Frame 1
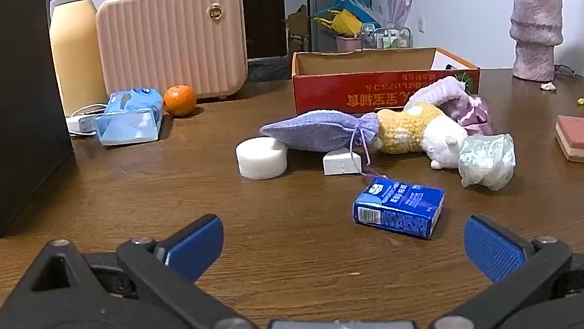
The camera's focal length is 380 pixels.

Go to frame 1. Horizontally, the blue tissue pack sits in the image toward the right.
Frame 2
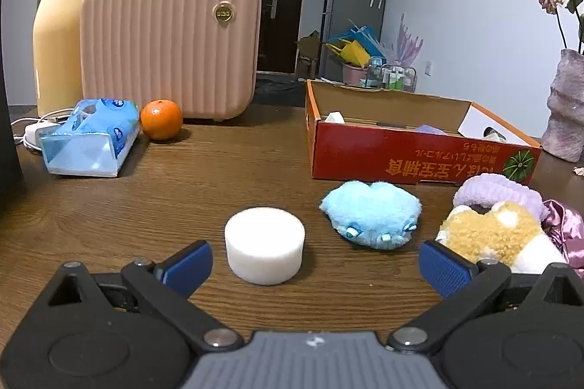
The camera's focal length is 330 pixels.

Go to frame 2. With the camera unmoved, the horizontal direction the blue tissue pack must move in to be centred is right.
